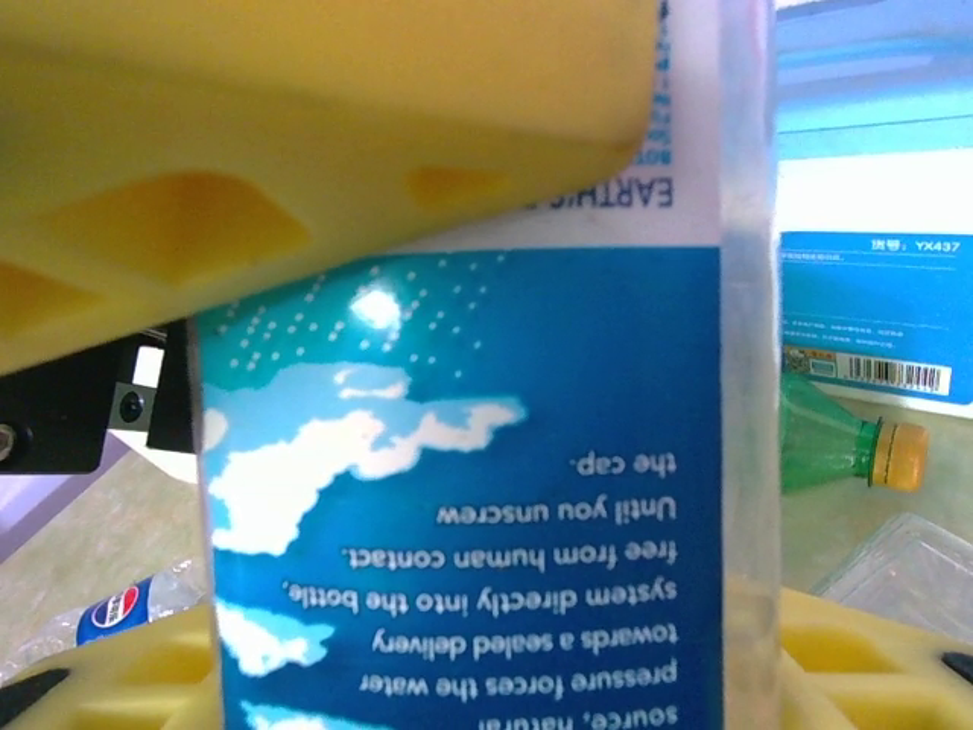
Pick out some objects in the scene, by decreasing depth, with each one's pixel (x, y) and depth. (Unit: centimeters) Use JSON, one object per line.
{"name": "green plastic bottle", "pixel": [821, 441], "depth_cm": 26.4}
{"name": "clear plastic container", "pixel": [912, 571], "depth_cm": 25.2}
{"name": "blue and white box", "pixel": [876, 257], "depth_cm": 24.8}
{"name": "clear plastic container", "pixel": [516, 470], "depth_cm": 4.6}

